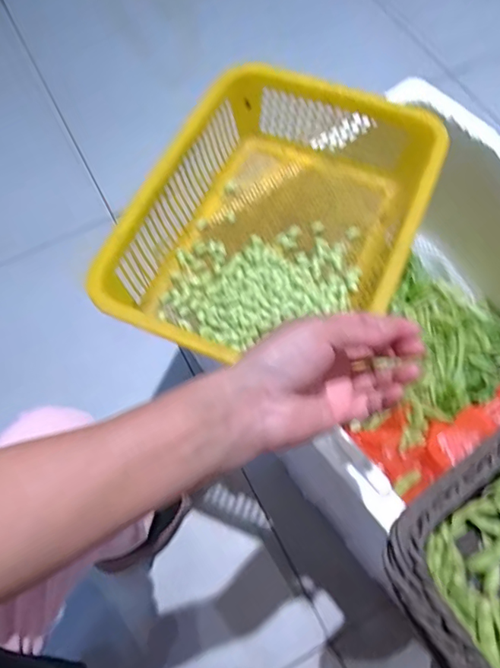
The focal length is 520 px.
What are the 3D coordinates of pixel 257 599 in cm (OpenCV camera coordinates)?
(1.1, 36.7, 71.9)

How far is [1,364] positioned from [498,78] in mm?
1243

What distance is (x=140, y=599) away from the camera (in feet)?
2.35

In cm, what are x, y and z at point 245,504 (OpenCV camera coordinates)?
(-0.7, 25.3, 77.2)

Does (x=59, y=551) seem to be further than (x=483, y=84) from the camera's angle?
No

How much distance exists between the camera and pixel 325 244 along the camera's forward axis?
59.0cm

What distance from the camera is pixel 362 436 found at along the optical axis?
619 millimetres

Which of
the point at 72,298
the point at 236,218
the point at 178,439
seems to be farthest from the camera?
the point at 72,298

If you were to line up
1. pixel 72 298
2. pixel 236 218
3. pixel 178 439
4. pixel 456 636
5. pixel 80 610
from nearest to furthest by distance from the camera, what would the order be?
pixel 178 439 < pixel 456 636 < pixel 236 218 < pixel 80 610 < pixel 72 298

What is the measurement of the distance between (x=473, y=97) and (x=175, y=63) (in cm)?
97.6

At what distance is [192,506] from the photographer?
76.7cm

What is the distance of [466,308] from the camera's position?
81.1 cm

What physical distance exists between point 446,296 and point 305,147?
337 mm

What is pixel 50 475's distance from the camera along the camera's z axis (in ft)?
0.96

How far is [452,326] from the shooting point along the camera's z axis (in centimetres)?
78.5

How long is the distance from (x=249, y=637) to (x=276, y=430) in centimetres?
53.7

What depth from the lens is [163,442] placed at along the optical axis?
11.50 inches

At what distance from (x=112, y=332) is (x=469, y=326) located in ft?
2.35

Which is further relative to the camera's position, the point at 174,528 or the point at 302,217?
the point at 174,528

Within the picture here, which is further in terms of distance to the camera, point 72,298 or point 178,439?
point 72,298

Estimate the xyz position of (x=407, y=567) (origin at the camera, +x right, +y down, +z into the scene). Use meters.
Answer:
(0.112, 0.166, 0.369)

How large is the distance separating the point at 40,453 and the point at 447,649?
0.984 ft

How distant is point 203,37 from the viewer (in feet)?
5.32
